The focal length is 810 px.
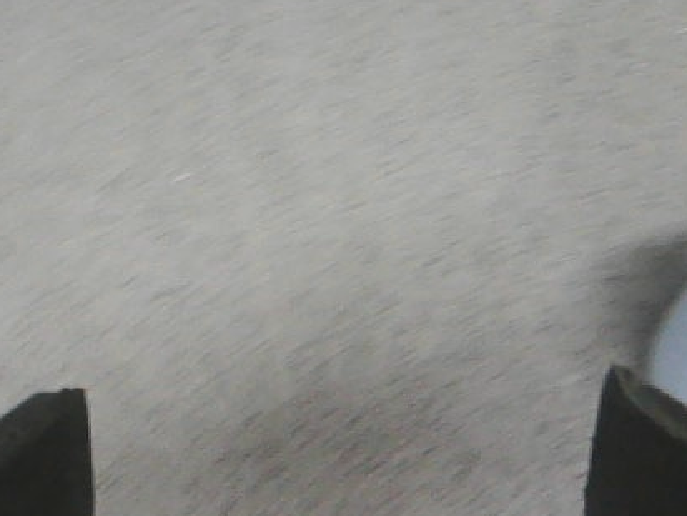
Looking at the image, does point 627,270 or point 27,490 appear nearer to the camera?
point 27,490

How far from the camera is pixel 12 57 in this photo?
1.412 ft

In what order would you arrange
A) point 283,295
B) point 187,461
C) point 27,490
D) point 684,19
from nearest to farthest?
point 27,490 → point 187,461 → point 283,295 → point 684,19

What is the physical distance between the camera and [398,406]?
0.359m

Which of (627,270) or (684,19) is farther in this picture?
(684,19)

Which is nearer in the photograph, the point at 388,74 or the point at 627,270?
the point at 627,270

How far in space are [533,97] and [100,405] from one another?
0.847 ft

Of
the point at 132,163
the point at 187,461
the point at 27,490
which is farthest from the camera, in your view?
the point at 132,163

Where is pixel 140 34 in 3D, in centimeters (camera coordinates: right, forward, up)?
(-10.8, 43.6, 12.0)

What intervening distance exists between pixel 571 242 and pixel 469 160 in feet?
0.207

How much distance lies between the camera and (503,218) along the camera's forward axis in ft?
1.288

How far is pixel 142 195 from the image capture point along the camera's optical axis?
400mm

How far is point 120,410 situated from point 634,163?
27.0 cm

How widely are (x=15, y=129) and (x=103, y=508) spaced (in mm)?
196

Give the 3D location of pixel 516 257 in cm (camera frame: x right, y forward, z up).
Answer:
(8.2, 38.5, 0.0)

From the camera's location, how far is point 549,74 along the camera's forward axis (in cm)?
42.3

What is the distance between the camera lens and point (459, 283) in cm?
38.1

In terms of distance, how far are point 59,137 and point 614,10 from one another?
0.298m

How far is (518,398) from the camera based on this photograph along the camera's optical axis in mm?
360

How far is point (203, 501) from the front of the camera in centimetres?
34.5

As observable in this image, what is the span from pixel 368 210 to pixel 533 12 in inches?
5.76

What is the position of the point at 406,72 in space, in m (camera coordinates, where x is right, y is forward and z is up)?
(0.033, 0.425, 0.097)

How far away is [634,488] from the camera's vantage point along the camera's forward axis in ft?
0.322
